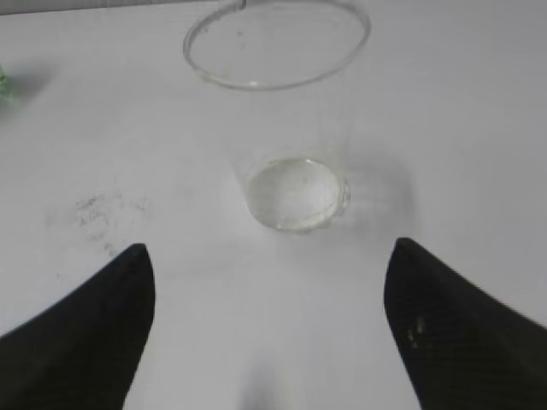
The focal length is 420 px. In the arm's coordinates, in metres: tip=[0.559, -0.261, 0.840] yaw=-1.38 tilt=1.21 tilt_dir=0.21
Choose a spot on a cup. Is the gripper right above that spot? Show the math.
Cup: at (287, 128)
Where the gripper would land: (279, 368)
Error right in the image ≈ 0.008 m
Error up in the image ≈ 0.065 m
Image right, in the arm's axes = (cos(yaw), sin(yaw)) = (cos(-1.38), sin(-1.38)) = (0.190, -0.982)
Image up, in the arm's axes = (-sin(yaw), cos(yaw)) = (0.982, 0.190)
Move = error right × image right + error up × image up = 0.008 × (0.190, -0.982) + 0.065 × (0.982, 0.190) = (0.065, 0.004) m
Goal = tip + move = (0.559, -0.261) + (0.065, 0.004) = (0.624, -0.257) m
Distance to move = √(0.065² + 0.004²) = 0.065 m
Lined up (within 0.02 m)? 0.065 ≥ 0.02, so no
